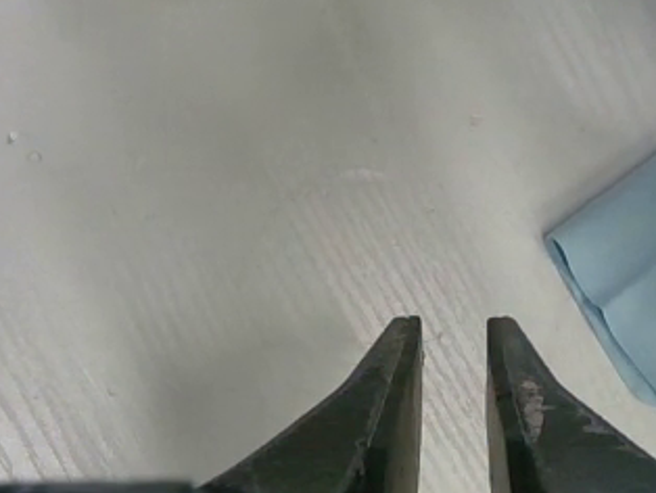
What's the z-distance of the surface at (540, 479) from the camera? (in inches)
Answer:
3.0
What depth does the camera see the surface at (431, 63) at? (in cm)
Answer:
20.3
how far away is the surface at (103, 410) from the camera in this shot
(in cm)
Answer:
18.2
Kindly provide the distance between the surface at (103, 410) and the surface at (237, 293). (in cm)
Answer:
3.7
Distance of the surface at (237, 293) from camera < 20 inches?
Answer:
Yes.
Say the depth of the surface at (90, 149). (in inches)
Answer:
7.3
